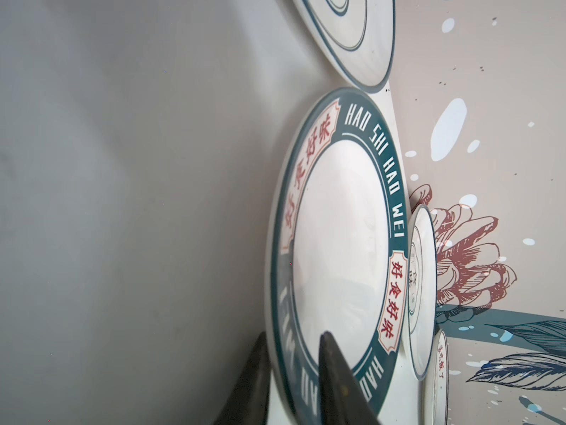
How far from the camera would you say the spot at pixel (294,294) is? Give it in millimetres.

Its depth is about 99 mm.

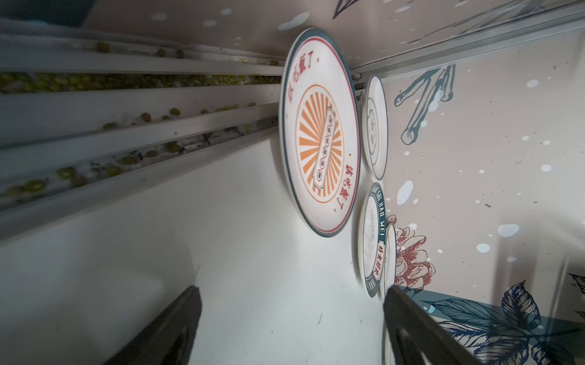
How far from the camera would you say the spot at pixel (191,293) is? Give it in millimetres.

Its depth is about 87 mm.

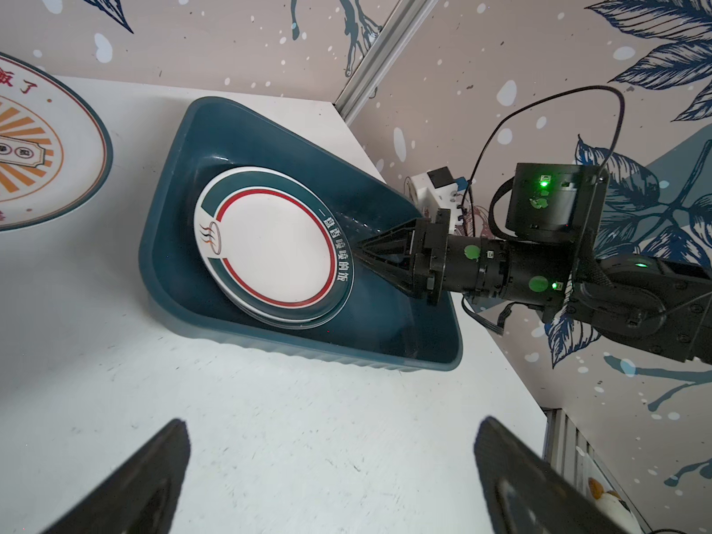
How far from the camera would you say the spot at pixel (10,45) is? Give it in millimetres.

Its depth is about 251 mm.

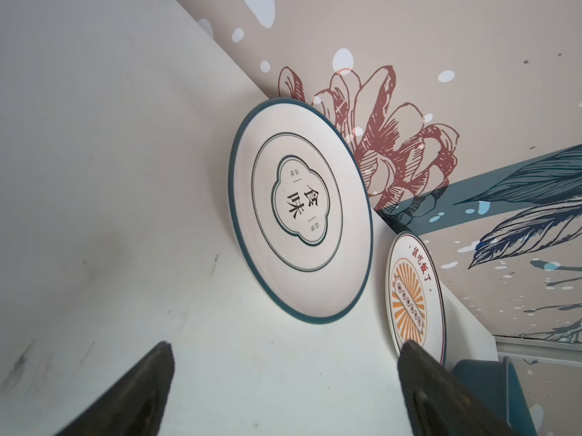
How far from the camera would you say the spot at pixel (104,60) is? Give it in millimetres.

Its depth is about 131 mm.

